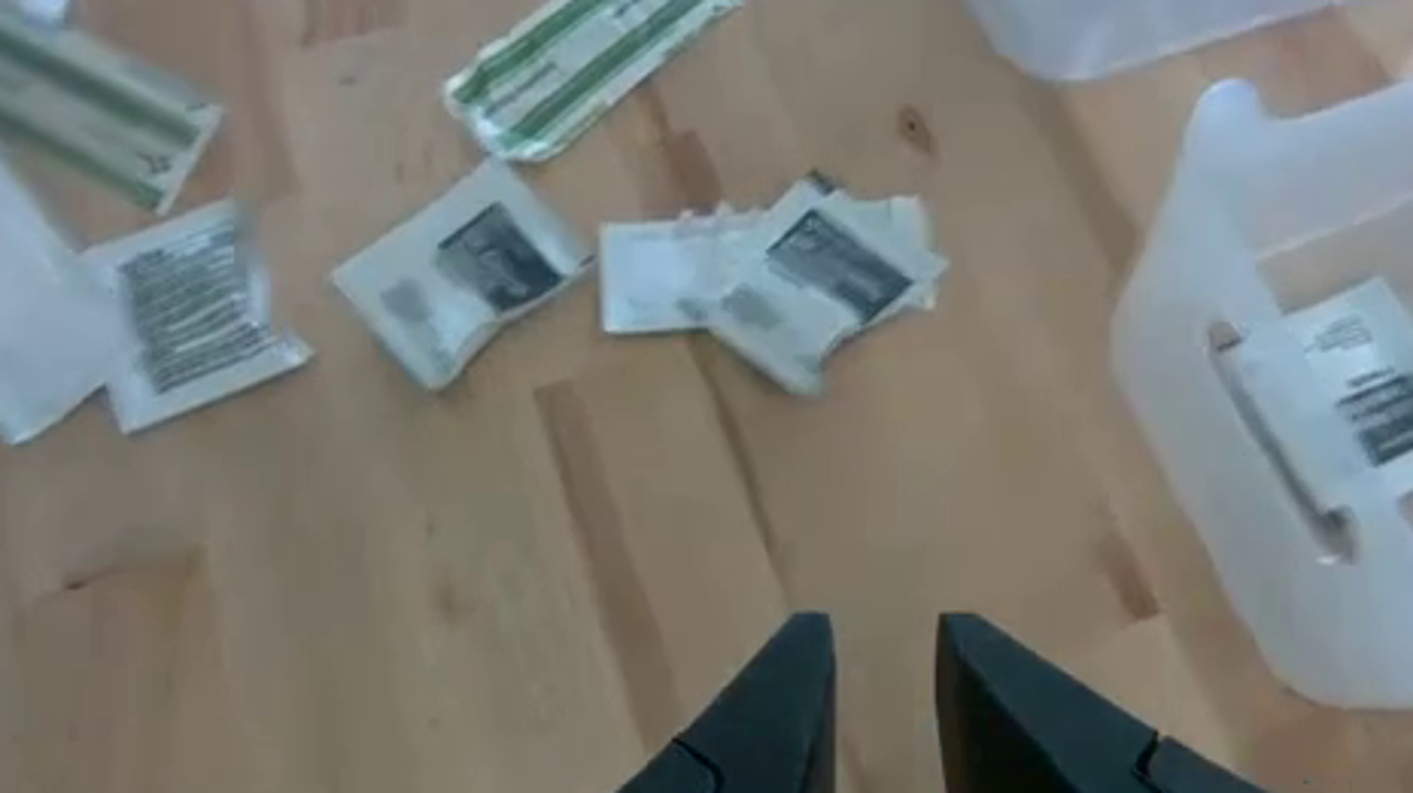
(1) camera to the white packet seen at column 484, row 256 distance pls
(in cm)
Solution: 26.9 centimetres.
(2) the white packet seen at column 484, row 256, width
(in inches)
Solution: 2.2 inches.
